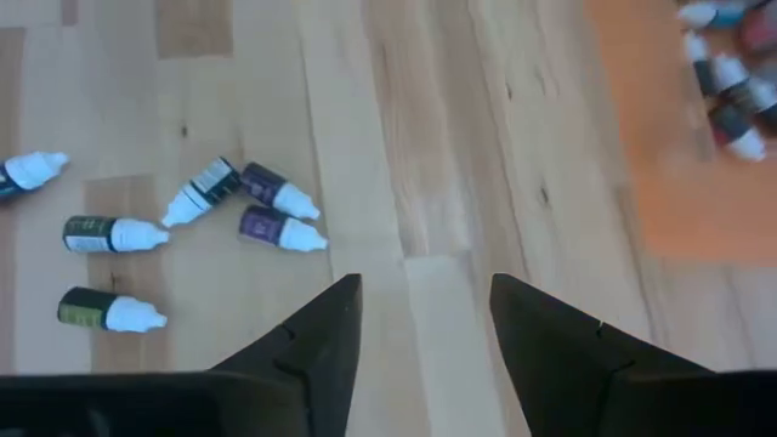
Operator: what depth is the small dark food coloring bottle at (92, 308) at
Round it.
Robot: 20 cm.
